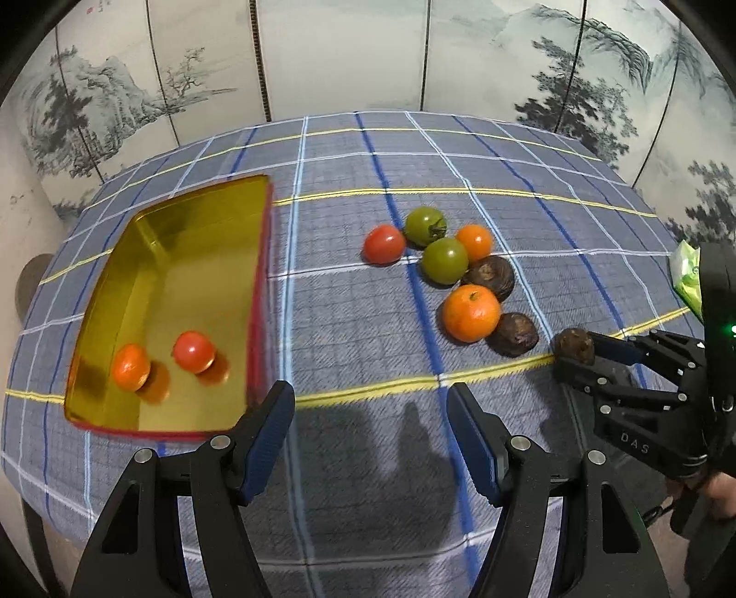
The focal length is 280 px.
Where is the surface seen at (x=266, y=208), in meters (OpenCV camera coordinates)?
(-0.083, -0.083, 0.207)

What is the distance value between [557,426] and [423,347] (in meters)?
0.118

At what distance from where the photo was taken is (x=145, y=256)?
24.4 centimetres

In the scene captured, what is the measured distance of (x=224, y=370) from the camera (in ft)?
0.597

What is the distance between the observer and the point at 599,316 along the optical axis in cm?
20.7

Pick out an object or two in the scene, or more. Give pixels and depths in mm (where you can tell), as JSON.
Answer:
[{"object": "small orange fruit", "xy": [131, 367], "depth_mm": 151}, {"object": "mandarin", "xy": [472, 313], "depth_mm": 175}, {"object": "gold-lined red tin", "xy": [193, 276], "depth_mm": 230}, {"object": "red tomato", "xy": [384, 244], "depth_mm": 218}, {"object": "painted folding screen", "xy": [345, 60]}]

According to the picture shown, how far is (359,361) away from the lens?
18.8 centimetres

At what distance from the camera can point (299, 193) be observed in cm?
30.0

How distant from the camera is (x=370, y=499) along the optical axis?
0.137m

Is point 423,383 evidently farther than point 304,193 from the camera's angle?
No

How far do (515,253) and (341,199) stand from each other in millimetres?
191

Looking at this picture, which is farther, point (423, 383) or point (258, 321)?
point (423, 383)

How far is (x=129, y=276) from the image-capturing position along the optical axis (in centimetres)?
21.7

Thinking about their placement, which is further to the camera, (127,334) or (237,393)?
(127,334)

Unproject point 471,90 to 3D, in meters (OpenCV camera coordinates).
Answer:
(0.332, -0.712, 0.657)

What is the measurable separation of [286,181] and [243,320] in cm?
20.3

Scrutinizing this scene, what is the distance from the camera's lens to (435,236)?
22.8cm

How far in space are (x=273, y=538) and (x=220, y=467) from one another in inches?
4.38
